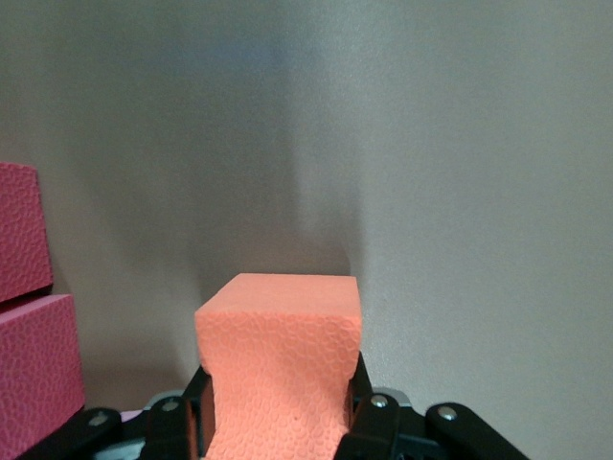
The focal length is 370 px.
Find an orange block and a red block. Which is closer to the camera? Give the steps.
Orange block: pixel (280, 334), depth ~ 12.6 cm
Red block: pixel (24, 251), depth ~ 17.1 cm
Compare the depths: 12.6 < 17.1
Closer to the camera: orange block
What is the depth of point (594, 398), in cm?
20.6
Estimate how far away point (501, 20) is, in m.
0.190
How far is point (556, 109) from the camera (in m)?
0.194
